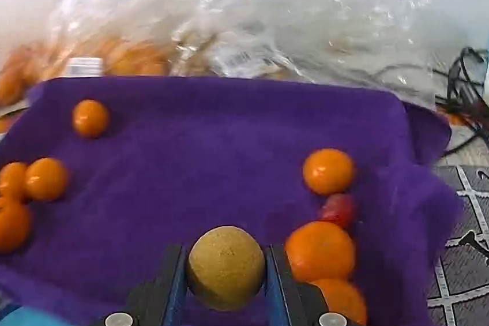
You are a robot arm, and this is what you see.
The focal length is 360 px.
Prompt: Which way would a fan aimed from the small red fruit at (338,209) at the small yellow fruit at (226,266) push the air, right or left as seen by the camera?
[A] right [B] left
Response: B

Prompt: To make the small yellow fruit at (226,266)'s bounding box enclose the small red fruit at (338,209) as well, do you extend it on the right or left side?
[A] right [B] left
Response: A

